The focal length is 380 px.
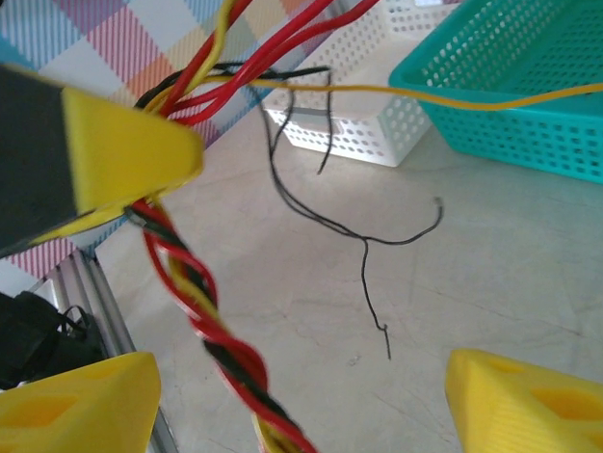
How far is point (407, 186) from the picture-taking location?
0.41 meters

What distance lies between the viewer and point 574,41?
44.0 cm

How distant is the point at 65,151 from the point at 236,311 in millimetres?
327

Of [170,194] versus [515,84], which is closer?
[515,84]

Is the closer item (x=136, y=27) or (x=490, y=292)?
(x=490, y=292)

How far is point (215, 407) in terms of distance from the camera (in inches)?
13.52

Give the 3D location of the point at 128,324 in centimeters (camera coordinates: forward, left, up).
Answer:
(47.7, 22.1, -12.5)

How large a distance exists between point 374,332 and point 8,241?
0.28m

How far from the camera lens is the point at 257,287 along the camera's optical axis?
41.9 centimetres

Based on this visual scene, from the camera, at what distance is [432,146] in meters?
0.44

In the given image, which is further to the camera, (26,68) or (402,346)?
(26,68)

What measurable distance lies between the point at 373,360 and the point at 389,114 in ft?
0.80

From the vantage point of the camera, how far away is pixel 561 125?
0.28 meters

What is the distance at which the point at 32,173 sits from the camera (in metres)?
0.10

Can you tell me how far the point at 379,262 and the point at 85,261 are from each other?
0.53 metres

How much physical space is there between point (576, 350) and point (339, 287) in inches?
7.42

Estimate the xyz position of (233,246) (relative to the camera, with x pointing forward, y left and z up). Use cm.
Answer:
(48.4, 8.7, -2.5)

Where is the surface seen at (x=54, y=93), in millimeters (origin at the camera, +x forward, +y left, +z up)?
(100, 67, 36)

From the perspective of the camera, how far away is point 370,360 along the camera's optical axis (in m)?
0.31

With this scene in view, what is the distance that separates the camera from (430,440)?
25.4cm

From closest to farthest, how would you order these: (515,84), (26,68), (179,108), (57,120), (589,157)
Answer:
(57,120) < (179,108) < (589,157) < (515,84) < (26,68)

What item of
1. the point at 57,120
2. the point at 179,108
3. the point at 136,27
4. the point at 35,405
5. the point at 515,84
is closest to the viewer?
the point at 35,405

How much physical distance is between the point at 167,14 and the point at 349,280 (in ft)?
1.87
